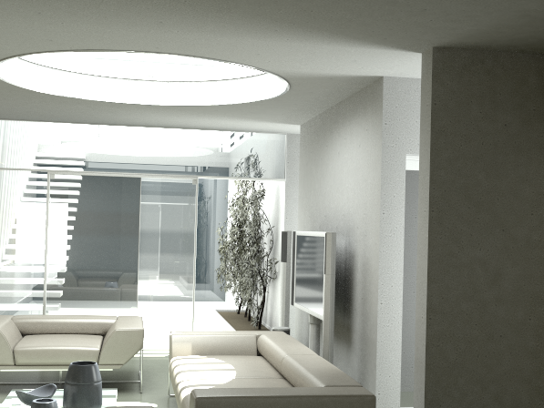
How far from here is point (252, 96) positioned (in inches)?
303

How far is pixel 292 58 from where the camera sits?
5.77m

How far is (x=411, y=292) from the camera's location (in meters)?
6.47

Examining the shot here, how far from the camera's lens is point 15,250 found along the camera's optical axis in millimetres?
9623

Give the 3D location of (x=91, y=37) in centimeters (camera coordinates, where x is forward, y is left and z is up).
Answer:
(531, 118, 109)

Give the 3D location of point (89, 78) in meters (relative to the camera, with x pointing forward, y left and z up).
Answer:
(7.88, 1.77, 1.21)

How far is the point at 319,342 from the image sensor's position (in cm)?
764

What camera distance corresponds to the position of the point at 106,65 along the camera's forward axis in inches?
299

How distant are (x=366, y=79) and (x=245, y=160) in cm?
384

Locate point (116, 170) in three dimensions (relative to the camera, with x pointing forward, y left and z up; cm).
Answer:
(985, 189, 40)

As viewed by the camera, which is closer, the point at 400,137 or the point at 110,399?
the point at 110,399

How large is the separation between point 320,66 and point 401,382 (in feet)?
8.47

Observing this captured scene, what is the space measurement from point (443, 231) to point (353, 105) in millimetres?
2210

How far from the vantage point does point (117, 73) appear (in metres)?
7.98

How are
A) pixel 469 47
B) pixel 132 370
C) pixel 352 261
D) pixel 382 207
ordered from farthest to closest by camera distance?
pixel 132 370, pixel 352 261, pixel 382 207, pixel 469 47

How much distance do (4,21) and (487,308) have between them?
356cm

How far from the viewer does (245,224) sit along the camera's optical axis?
11.8 metres

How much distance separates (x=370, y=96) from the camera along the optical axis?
664cm

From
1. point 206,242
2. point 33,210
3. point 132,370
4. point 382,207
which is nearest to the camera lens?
point 382,207

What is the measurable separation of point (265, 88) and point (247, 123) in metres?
1.87

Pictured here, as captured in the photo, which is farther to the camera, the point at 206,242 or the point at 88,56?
the point at 206,242

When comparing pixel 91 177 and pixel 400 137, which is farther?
pixel 91 177

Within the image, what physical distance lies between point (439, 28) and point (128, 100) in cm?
405
